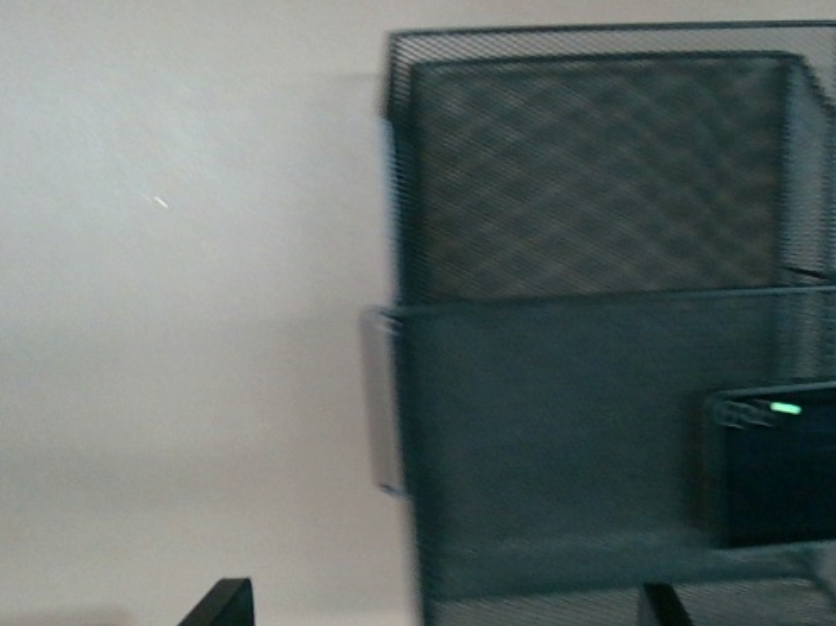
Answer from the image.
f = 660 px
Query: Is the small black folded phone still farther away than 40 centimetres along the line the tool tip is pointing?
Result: no
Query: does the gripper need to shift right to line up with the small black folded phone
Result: yes
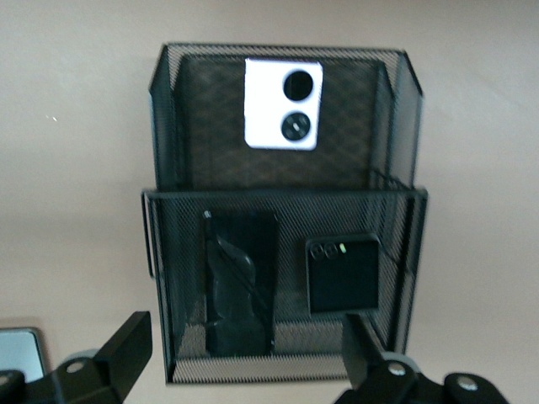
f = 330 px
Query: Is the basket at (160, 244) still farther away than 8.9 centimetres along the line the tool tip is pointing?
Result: yes
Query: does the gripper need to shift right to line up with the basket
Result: no
